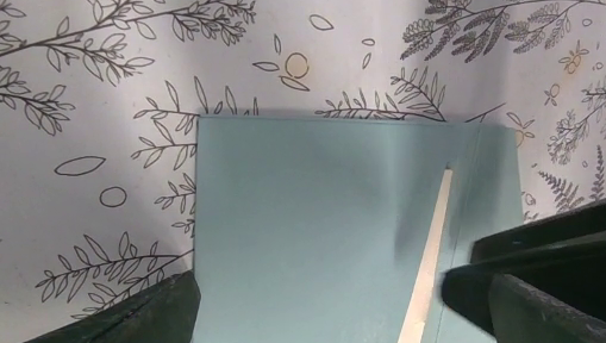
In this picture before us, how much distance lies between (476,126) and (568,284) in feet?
0.246

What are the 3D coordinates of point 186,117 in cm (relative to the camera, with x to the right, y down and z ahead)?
(-3.1, -1.4, 14.1)

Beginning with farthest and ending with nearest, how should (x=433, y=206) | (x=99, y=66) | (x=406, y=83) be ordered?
(x=433, y=206), (x=406, y=83), (x=99, y=66)

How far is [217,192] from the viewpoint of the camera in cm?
15.1

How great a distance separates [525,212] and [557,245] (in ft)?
0.286

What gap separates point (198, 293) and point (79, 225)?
0.127ft

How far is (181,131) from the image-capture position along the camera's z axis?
0.464 feet

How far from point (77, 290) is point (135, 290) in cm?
1.5

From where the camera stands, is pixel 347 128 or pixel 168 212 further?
pixel 347 128

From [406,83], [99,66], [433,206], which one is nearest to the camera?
[99,66]

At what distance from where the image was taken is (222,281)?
0.159 m

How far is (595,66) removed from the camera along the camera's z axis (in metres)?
0.221

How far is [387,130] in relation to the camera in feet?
0.572

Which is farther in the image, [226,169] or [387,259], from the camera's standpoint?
[387,259]

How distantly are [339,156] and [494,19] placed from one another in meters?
0.078

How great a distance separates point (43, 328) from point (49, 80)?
0.210 feet

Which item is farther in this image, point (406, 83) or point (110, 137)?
point (406, 83)

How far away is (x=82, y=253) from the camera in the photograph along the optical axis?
13.7 centimetres

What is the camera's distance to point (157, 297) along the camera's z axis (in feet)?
0.401

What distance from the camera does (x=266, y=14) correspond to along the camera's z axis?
0.473 ft

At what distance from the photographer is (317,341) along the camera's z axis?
18.4 cm

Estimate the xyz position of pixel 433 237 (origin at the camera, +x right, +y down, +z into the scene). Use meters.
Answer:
(0.052, 0.026, 0.199)

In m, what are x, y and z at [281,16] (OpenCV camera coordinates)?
(-0.006, -0.042, 0.147)
